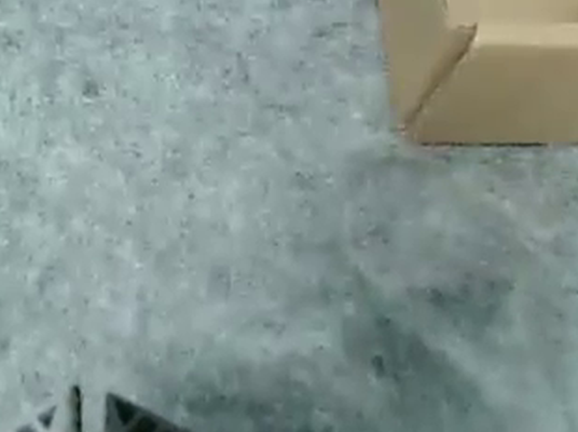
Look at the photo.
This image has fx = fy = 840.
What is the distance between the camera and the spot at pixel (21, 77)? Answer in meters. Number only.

0.196

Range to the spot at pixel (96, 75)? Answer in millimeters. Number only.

200

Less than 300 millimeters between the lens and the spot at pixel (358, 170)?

Yes

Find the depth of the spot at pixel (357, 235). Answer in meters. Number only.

0.194

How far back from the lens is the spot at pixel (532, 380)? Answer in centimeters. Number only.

18.6

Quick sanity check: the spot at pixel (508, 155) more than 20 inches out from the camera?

No

